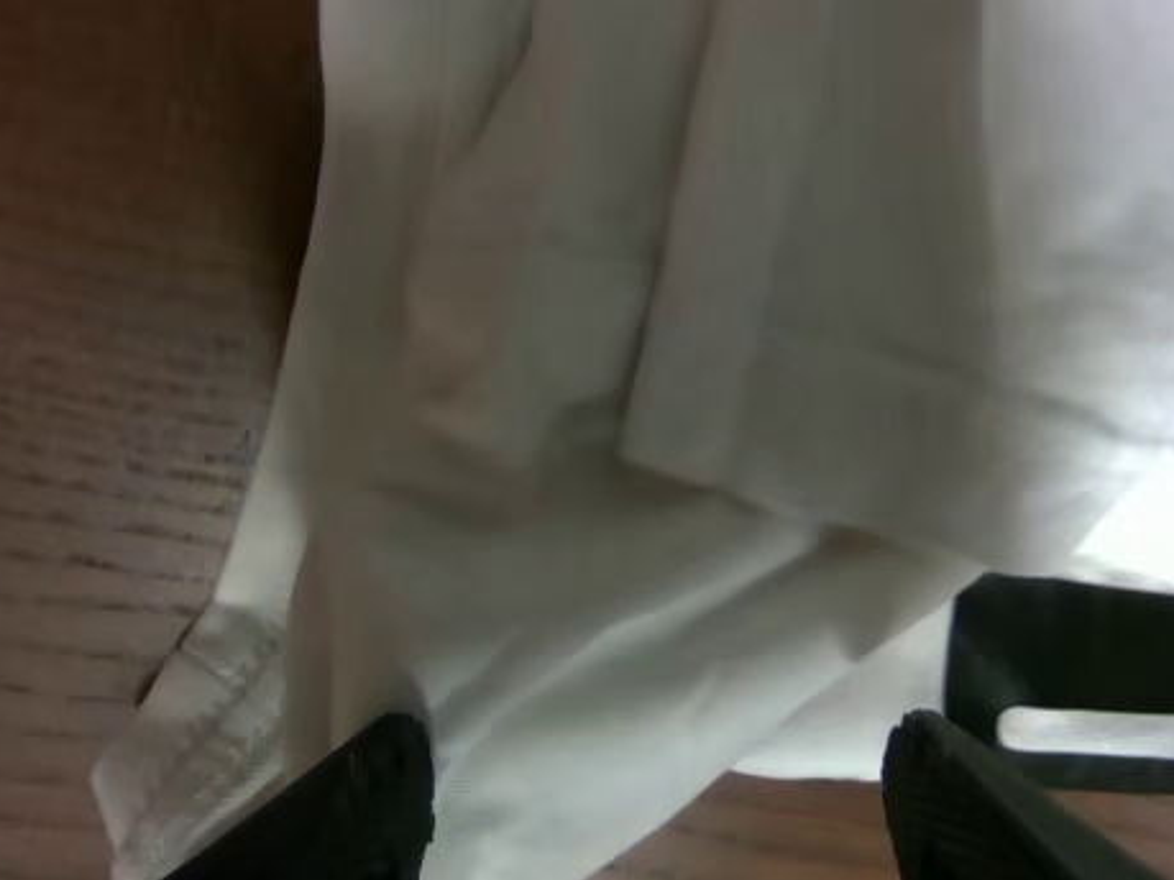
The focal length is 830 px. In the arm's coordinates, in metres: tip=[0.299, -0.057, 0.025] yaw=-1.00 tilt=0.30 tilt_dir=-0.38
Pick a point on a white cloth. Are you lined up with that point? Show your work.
White cloth: at (835, 303)
Where the gripper would land: (622, 674)
Error right in the picture ~ 0.030 m
Error up in the picture ~ 0.049 m
Picture right, in the arm's axes = (cos(yaw), sin(yaw)) = (cos(-1.00), sin(-1.00)) = (0.540, -0.841)
Picture up, in the arm's axes = (-sin(yaw), cos(yaw)) = (0.841, 0.540)
Move = error right * picture right + error up * picture up = 0.030 * (0.540, -0.841) + 0.049 * (0.841, 0.540) = (0.057, 0.001) m
Goal = tip + move = (0.299, -0.057) + (0.057, 0.001) = (0.356, -0.056) m
Length of the move = sqrt(0.057**2 + 0.001**2) = 0.057 m
Lined up (within 0.02 m)? 0.057 >= 0.02, so no
